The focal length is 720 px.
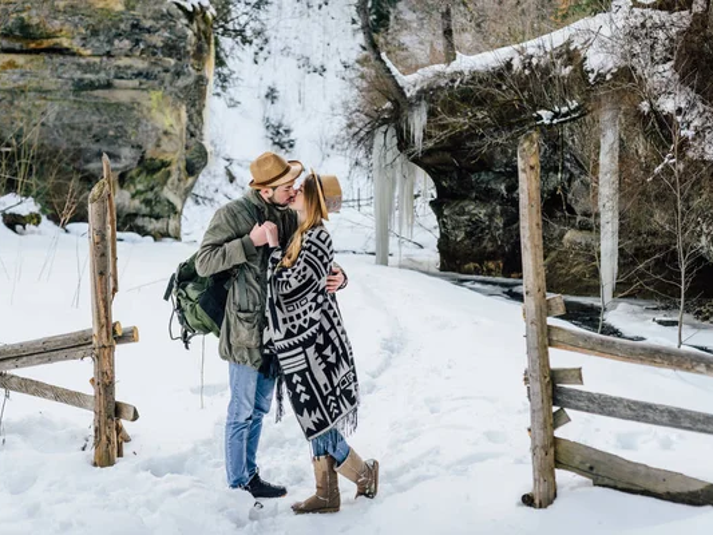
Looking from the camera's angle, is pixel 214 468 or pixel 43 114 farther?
pixel 43 114

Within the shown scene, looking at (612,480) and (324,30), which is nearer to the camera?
(612,480)

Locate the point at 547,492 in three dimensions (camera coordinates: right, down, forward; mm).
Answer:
(1028, 1211, 3869)

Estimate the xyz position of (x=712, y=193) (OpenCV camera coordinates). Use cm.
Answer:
(555, -116, 1119)

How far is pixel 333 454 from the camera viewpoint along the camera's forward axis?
13.4 ft

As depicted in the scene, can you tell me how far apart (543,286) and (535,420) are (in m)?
0.75

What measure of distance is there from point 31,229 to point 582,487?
11.4 m

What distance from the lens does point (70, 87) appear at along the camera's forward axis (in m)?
13.8

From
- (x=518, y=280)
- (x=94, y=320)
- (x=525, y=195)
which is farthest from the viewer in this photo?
(x=518, y=280)

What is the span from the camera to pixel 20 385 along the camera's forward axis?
4975 millimetres

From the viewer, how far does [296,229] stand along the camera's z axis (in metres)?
4.23

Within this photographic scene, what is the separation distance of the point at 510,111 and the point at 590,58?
90.5 inches

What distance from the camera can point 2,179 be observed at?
1248cm

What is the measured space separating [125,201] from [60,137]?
5.68ft

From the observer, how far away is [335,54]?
3434 cm

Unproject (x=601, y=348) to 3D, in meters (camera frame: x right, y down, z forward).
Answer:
(1.28, 0.42, 3.75)

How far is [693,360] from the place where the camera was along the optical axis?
3.45m

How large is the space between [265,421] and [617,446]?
2722mm

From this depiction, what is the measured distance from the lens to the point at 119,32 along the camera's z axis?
546 inches

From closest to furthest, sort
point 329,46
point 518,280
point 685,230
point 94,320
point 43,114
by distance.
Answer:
point 94,320 < point 685,230 < point 43,114 < point 518,280 < point 329,46

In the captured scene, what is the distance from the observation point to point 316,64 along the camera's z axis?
34168mm

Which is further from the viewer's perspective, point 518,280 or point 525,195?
point 518,280

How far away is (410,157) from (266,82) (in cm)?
1876
